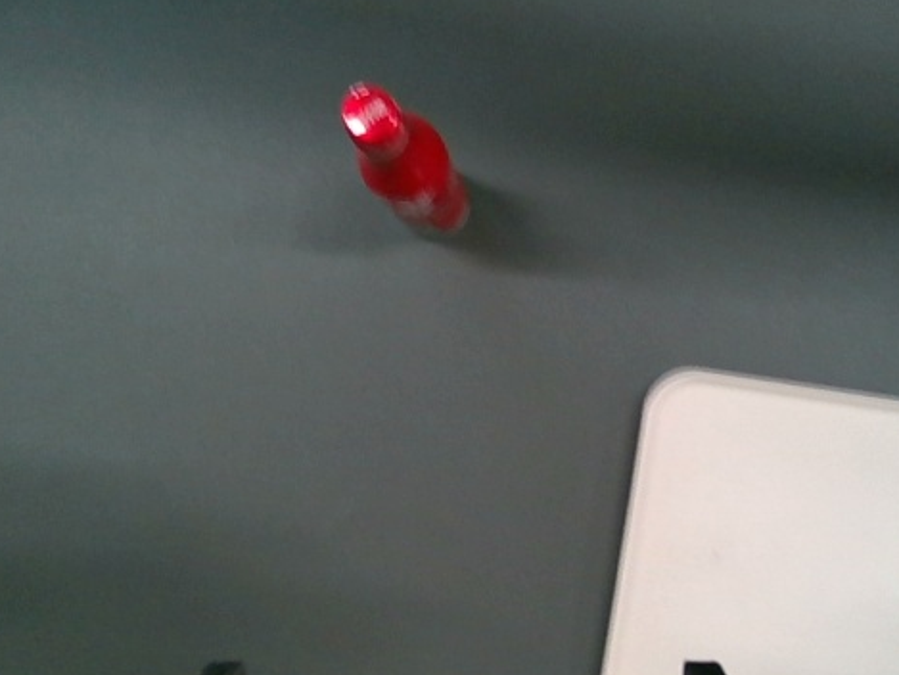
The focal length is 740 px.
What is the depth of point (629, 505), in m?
0.538
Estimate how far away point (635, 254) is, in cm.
52.6
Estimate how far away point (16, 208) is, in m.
0.538
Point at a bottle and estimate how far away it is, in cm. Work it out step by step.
Pixel: (407, 169)
Opposite edges: (372, 190), (433, 129)
Size in pixels = sqrt((433 - 372)^2 + (190 - 129)^2) = 86 px
Actual size ≈ 5.0 cm
Depth = focal length * actual size / size in pixels = 740 * 5.0 / 86 = 43.0 cm
